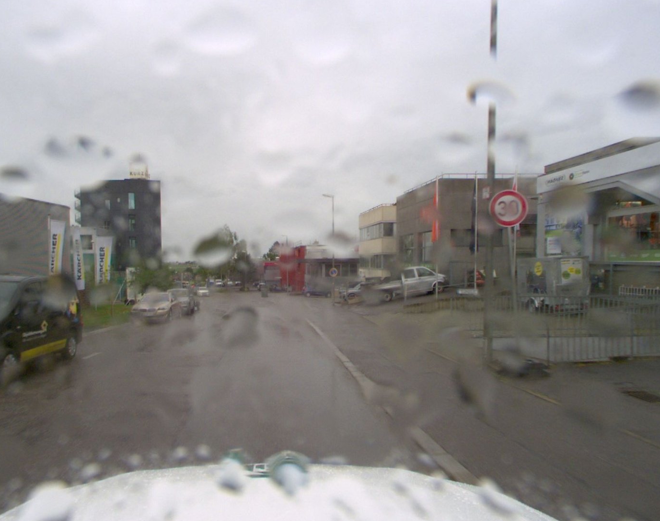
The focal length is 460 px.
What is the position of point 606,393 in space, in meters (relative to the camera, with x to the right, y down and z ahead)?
(3.63, 1.80, 6.84)

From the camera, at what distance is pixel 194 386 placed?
6.86 meters

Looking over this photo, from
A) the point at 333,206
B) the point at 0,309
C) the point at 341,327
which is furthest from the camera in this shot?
the point at 333,206

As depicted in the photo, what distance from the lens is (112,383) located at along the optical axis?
22.7ft

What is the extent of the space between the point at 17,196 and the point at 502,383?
31.7 m

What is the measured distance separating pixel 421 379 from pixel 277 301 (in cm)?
3538

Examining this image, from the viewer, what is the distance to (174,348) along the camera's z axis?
11165 millimetres

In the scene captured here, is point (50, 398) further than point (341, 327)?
No

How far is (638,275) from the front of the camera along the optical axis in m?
19.2

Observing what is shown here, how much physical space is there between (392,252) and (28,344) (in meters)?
43.5

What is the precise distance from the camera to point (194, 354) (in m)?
10.2

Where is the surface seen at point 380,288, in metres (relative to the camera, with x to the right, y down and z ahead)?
(2.90, 1.80, 30.33)

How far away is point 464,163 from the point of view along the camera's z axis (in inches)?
327

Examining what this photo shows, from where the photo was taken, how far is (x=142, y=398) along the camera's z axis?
6.00 metres

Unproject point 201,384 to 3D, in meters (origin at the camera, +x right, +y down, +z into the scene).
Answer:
(-2.09, 1.96, 7.12)

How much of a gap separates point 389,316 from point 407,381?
13.9 m

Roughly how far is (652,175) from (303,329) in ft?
44.1

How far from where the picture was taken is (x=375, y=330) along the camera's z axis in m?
15.1

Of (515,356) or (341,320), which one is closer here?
(515,356)

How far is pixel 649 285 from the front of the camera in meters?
18.7

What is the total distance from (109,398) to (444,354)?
6880mm

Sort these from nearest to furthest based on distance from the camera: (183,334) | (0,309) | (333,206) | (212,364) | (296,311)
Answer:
(0,309) < (212,364) < (183,334) < (296,311) < (333,206)

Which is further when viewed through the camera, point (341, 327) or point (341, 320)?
point (341, 320)
